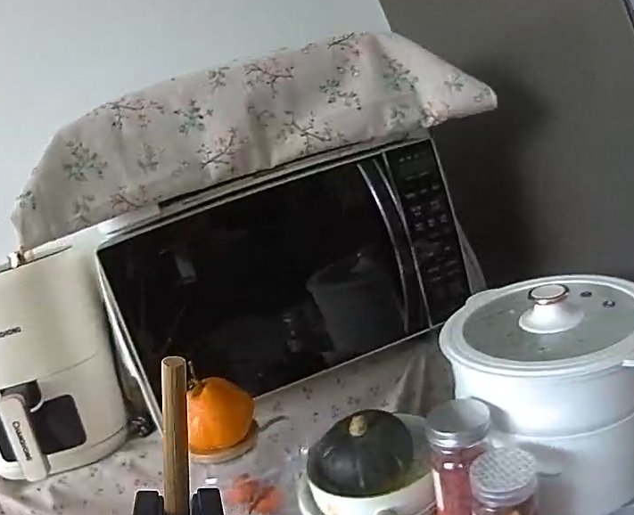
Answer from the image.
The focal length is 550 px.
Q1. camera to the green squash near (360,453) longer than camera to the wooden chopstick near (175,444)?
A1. Yes.

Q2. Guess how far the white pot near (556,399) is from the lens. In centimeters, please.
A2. The depth is 41.6 centimeters.

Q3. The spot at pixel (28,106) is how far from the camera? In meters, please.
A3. 0.836 meters.

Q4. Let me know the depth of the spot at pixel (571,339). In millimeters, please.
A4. That's 458 millimeters.

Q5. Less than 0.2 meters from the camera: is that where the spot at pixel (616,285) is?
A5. No.

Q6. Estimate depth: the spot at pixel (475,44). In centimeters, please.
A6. Approximately 79.6 centimeters.

